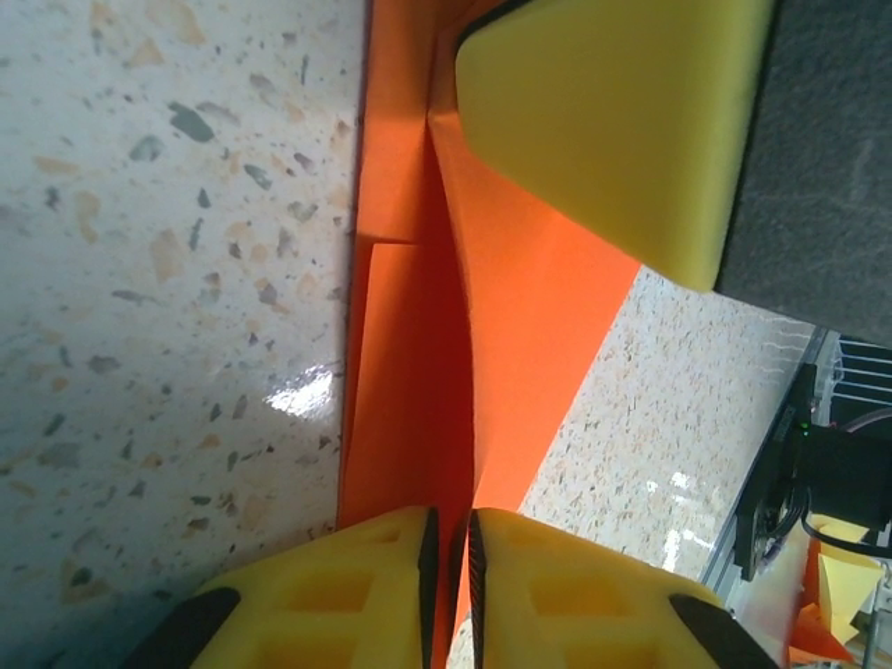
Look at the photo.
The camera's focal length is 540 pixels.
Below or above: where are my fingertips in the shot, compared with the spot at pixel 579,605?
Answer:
Above.
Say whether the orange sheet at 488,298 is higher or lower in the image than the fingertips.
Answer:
Higher.
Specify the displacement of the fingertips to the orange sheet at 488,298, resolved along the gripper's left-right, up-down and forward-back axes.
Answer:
Right: 0.6cm, up: 3.1cm, forward: 2.9cm.
